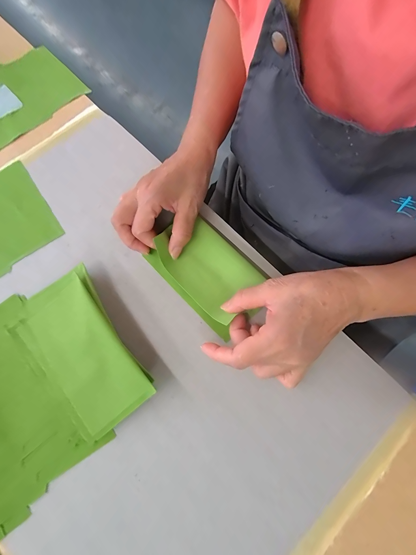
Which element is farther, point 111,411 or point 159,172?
point 159,172

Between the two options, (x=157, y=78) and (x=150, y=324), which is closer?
(x=150, y=324)

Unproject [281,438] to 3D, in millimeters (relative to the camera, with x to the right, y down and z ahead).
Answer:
(72, 158, 234)

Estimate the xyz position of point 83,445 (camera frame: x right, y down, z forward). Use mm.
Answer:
(-120, 162, 231)

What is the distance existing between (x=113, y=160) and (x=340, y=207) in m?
0.311

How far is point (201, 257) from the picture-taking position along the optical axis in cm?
28.8

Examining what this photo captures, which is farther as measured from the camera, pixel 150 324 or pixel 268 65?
pixel 150 324

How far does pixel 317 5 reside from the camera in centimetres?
15.7

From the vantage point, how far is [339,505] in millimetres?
216

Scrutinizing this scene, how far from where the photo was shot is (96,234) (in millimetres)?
300

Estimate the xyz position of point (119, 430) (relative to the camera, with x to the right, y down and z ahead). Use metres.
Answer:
(-0.088, 0.153, 0.239)

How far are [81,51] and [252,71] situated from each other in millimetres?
1920

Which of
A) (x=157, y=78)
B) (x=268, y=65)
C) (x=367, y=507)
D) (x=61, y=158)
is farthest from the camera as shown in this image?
(x=157, y=78)

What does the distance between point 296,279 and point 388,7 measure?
173 millimetres

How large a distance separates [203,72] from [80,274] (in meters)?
0.285

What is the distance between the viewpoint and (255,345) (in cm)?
20.4

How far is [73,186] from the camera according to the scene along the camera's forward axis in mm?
323

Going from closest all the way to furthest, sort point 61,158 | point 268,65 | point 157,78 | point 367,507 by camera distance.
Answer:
point 268,65, point 367,507, point 61,158, point 157,78

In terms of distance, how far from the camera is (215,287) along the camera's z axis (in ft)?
0.915

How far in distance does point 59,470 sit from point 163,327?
6.38 inches

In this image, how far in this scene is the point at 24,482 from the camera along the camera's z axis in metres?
0.224

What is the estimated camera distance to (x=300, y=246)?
31.6 cm

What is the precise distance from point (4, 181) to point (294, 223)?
38.9cm
